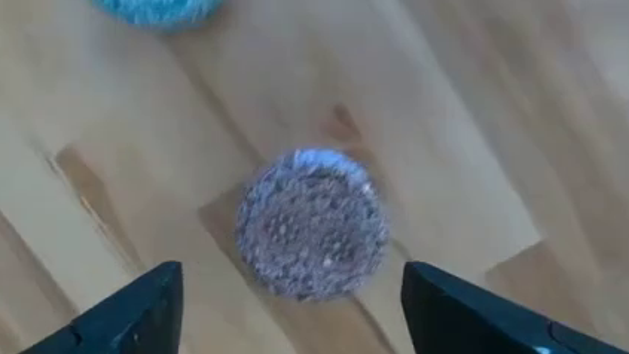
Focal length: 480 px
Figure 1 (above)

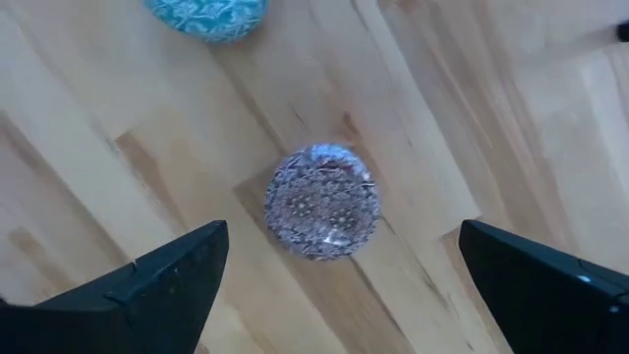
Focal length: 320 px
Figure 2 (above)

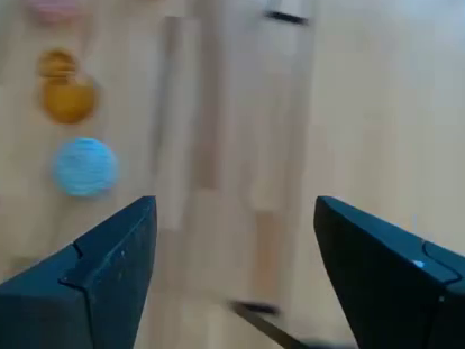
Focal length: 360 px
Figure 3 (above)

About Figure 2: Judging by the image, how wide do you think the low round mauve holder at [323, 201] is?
2.3 in
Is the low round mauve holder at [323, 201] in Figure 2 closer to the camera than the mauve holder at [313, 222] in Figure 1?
yes
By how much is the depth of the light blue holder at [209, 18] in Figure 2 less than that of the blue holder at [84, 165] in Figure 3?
9.5 in
